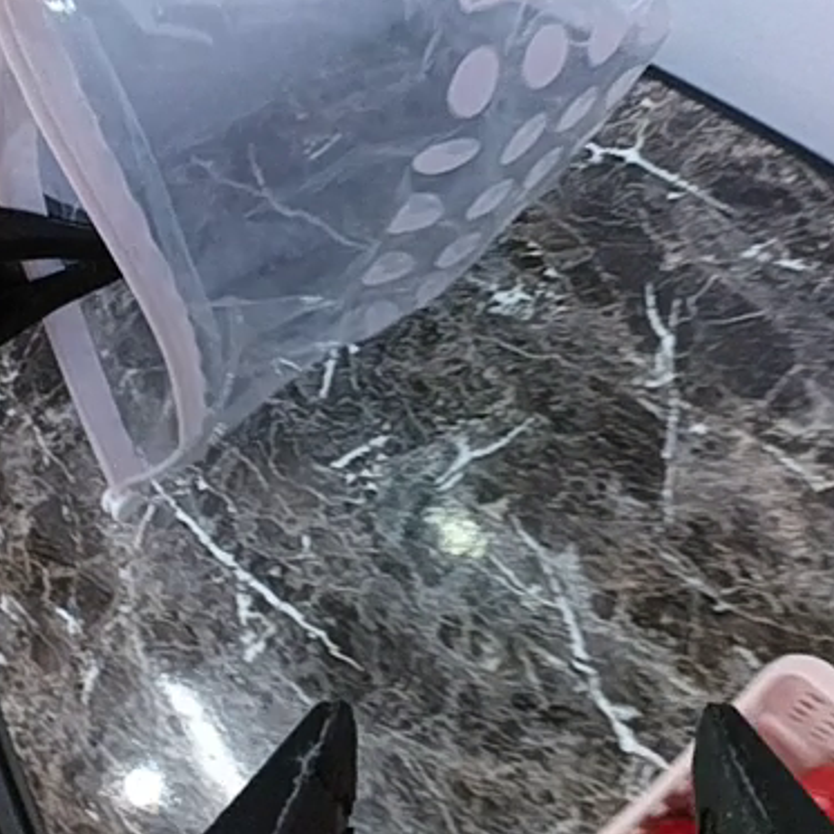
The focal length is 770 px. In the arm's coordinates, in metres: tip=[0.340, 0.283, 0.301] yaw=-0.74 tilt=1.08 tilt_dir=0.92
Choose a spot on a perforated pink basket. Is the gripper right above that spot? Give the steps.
Perforated pink basket: at (803, 707)
Where the gripper would land: (624, 804)
Offset right in the image ≈ 0.083 m
Offset up in the image ≈ 0.035 m
Image right, in the arm's axes = (cos(yaw), sin(yaw)) = (cos(-0.74), sin(-0.74)) = (0.738, -0.674)
Image up, in the arm's axes = (-sin(yaw), cos(yaw)) = (0.674, 0.738)
Move = offset right × image right + offset up × image up = 0.083 × (0.738, -0.674) + 0.035 × (0.674, 0.738) = (0.085, -0.030) m
Target = tip + move = (0.340, 0.283) + (0.085, -0.030) = (0.425, 0.253) m
Length of the move = √(0.085² + (-0.030)²) = 0.090 m
Lined up (within 0.02 m)? 0.090 ≥ 0.02, so no
